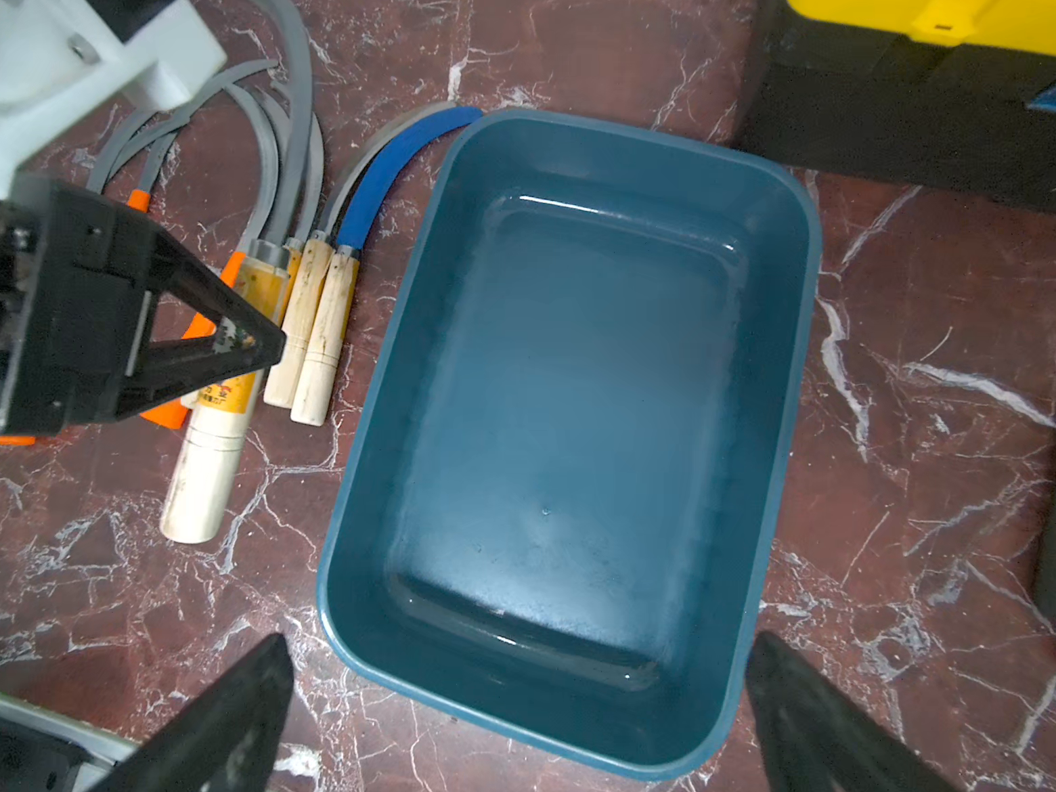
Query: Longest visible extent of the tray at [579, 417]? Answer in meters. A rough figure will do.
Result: 0.36 meters
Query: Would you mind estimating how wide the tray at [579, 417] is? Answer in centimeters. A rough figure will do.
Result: 25 centimeters
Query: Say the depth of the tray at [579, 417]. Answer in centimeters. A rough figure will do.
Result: 34 centimeters
